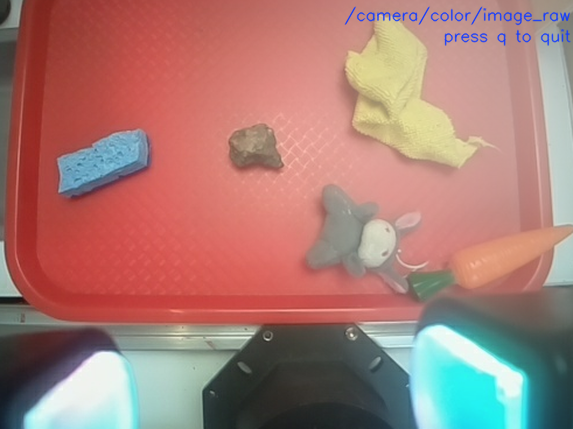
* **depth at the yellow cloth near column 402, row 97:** 10.5 inches
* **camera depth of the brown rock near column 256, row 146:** 10.5 inches
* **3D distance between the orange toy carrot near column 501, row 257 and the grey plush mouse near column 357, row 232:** 4.3 inches
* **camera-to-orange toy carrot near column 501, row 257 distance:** 10.9 inches
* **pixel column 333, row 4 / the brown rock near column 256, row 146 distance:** 5.6 inches
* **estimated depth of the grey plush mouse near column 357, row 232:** 10.4 inches
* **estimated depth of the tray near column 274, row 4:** 12.1 inches
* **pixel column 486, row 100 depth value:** 12.1 inches
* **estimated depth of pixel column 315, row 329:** 10.7 inches
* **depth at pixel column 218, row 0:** 12.0 inches
